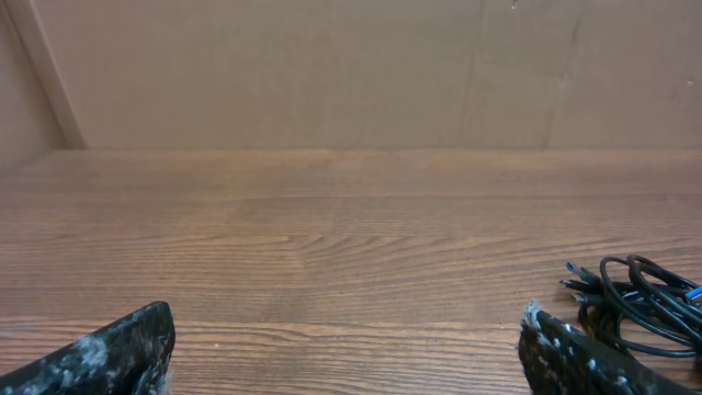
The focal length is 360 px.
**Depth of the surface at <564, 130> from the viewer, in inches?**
23.4 inches

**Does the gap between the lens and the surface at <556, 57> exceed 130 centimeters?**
no

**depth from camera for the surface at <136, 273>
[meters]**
0.355 meters

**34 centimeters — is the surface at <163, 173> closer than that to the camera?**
no

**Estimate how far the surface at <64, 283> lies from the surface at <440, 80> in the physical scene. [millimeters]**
546 millimeters

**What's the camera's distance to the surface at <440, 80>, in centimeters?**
56.2 centimeters

